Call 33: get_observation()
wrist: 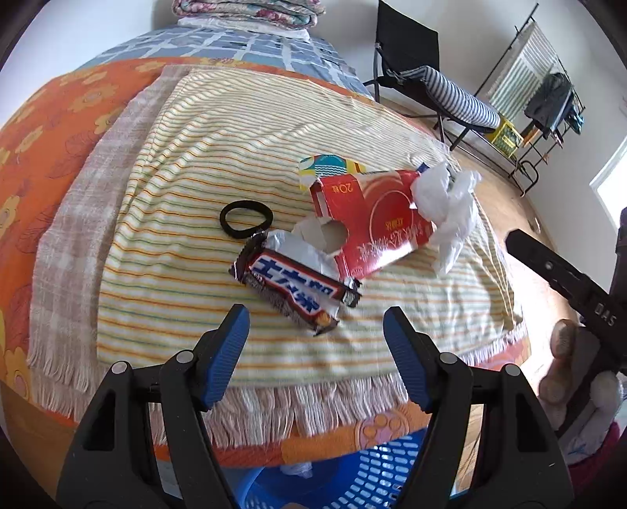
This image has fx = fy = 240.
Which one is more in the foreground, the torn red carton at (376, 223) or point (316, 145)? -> the torn red carton at (376, 223)
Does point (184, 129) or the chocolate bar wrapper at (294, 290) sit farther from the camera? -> point (184, 129)
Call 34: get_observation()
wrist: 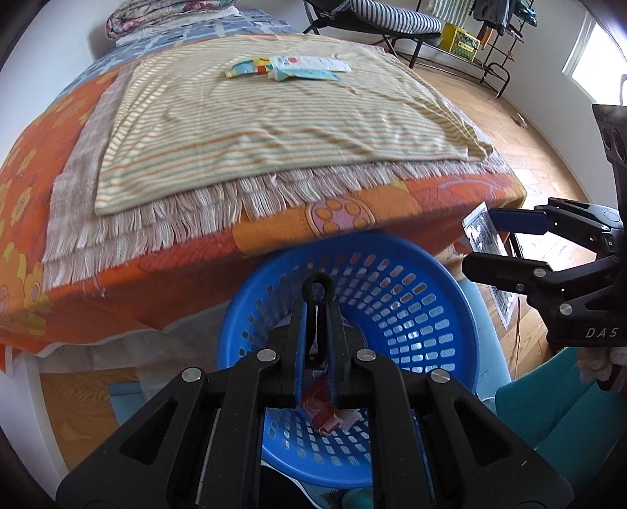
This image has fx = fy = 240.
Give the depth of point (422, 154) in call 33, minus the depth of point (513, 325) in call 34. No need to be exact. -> -8 centimetres
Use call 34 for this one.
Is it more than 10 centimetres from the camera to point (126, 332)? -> yes
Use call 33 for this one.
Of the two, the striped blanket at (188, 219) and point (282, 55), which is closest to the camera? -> the striped blanket at (188, 219)
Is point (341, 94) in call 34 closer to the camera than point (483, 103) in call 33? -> yes
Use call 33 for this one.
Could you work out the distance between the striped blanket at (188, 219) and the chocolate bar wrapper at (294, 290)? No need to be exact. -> roughly 10 centimetres
